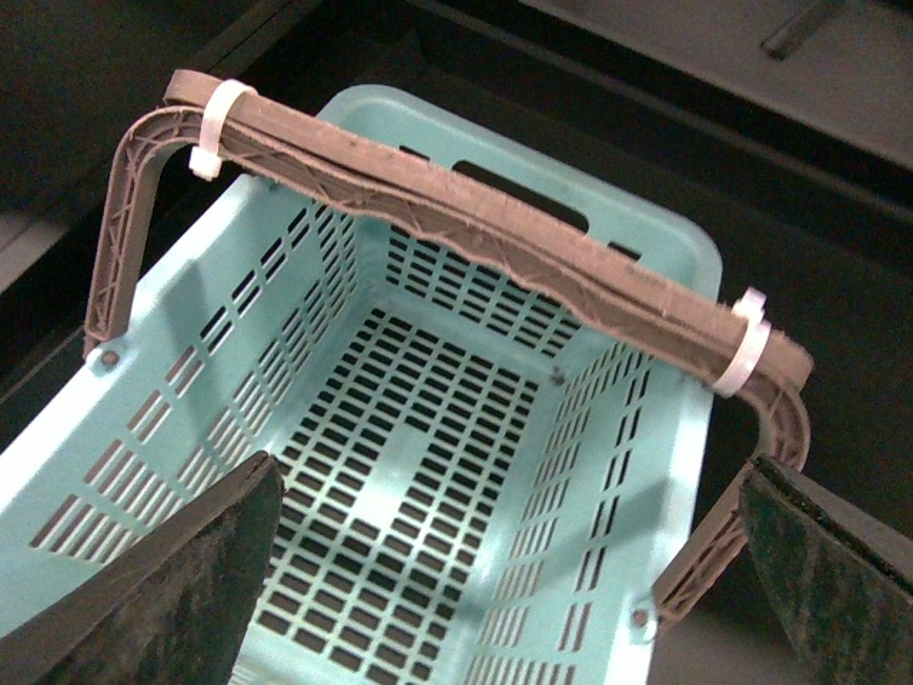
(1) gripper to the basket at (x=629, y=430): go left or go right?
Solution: right
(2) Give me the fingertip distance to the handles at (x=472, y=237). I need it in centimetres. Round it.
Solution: 13 cm
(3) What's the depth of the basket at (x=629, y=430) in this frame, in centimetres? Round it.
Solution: 35 cm
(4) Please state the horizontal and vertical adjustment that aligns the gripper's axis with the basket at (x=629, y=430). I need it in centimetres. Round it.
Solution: right by 10 cm / down by 15 cm
